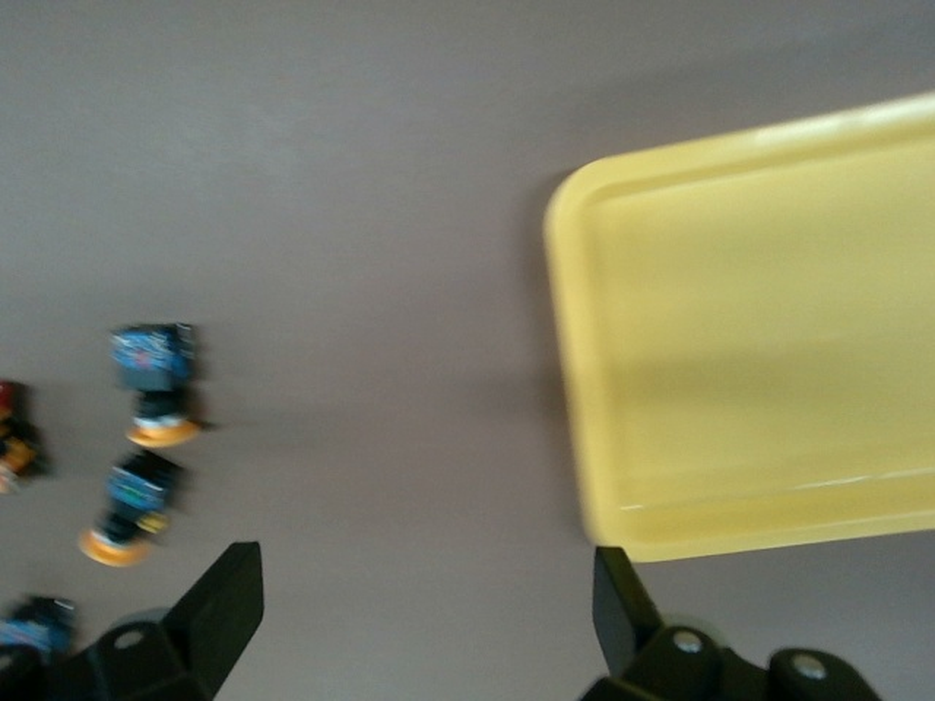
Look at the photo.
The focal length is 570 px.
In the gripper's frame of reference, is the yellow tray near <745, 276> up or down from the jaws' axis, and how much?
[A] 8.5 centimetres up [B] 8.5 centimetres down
A
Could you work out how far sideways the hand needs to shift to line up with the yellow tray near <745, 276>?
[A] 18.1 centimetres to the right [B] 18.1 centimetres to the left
A
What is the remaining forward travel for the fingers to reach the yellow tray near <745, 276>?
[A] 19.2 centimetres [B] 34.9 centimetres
A
